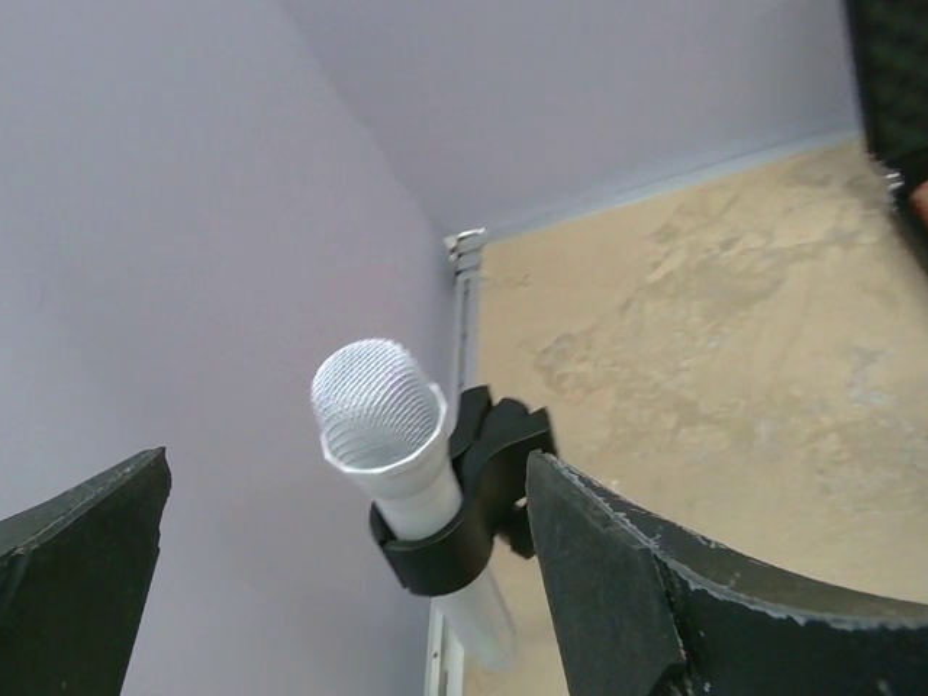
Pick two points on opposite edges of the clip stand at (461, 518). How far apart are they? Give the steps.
True size ≈ 10.2 cm
Endpoints: (406, 589), (546, 413)
Apparent size = √((546 - 406)² + (589 - 413)²) = 225 px
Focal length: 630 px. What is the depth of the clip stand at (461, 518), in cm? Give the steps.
Distance = focal length × true size / apparent size = 630 × 10.2 / 225 = 28.6 cm
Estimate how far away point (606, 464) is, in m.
0.583
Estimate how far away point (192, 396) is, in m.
0.436
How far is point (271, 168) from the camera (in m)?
0.563
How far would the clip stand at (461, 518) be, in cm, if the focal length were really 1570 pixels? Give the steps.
Distance = focal length × true size / apparent size = 1570 × 10.2 / 225 = 71.2 cm
